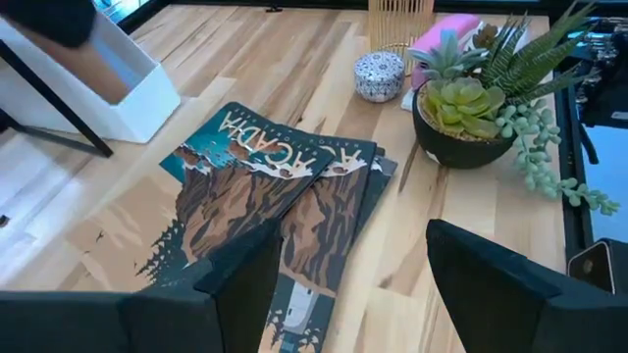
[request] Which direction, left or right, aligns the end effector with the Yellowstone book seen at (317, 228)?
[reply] left
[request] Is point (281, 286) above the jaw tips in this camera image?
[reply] no
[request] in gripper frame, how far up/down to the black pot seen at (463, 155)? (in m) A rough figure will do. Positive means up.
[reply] -0.03
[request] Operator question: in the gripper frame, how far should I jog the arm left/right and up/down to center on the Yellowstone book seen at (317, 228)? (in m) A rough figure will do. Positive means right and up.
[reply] -0.01, -0.08
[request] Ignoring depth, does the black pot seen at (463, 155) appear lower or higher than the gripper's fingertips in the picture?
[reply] higher
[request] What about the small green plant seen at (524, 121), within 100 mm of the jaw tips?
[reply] no
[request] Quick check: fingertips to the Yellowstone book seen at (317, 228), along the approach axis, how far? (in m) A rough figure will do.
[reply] 0.16
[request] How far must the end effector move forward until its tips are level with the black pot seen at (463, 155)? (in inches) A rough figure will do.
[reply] 8
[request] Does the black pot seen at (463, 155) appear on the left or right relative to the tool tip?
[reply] right
